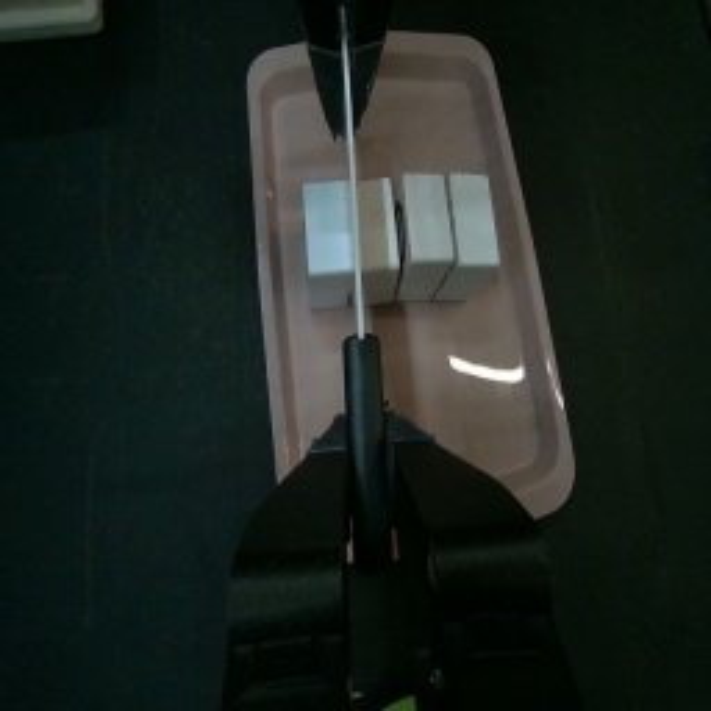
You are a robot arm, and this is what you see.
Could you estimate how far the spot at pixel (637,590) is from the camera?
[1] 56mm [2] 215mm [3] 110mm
[2]
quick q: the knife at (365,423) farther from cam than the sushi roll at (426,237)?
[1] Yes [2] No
[2]
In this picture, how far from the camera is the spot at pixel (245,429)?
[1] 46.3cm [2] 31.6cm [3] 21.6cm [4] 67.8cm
[3]
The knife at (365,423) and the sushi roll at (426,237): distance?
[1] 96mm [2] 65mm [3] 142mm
[1]
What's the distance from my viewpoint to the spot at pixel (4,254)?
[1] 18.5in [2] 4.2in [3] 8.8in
[3]
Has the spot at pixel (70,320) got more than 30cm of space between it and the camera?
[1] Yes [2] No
[2]
